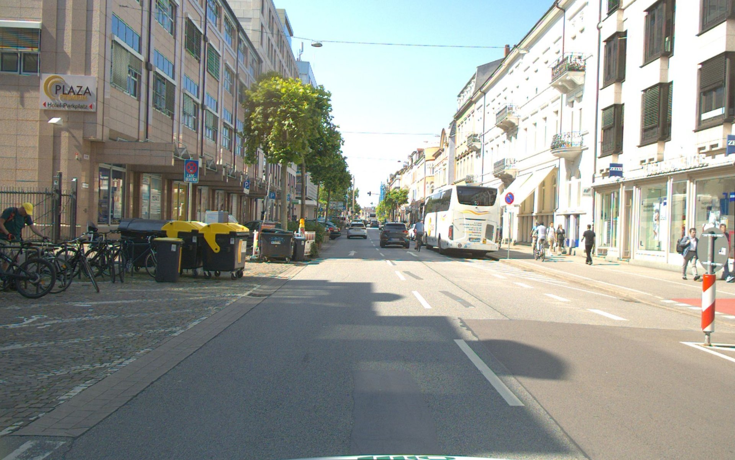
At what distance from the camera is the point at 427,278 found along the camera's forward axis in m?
17.2

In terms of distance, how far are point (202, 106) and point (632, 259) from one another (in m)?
28.7

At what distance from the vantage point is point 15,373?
20.2ft

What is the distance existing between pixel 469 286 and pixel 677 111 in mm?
14229

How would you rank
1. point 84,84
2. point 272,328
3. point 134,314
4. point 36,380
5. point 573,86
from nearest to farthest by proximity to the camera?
point 36,380 < point 272,328 < point 134,314 < point 84,84 < point 573,86

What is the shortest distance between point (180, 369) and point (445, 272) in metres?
13.6

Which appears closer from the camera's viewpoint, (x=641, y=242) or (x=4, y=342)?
(x=4, y=342)

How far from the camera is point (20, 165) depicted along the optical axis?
25.5m

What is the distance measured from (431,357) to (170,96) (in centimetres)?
3154

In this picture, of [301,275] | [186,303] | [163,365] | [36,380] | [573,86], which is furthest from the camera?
[573,86]

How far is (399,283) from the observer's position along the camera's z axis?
1584 cm

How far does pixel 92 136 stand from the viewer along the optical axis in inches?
1006

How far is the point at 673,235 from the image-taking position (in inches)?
953

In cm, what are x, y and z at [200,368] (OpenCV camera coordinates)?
(-176, 138, 628)

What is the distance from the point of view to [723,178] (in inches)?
905

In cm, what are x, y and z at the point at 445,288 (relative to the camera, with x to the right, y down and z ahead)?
(171, 140, 1464)

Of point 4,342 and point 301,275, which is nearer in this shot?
point 4,342

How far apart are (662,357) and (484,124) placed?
183ft

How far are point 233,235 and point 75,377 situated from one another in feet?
34.5

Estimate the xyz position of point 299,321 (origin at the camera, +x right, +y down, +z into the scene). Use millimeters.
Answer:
(-1149, 1405, 9578)

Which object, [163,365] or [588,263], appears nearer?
[163,365]

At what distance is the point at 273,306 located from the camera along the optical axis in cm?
1135

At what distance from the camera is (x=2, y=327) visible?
8800 millimetres
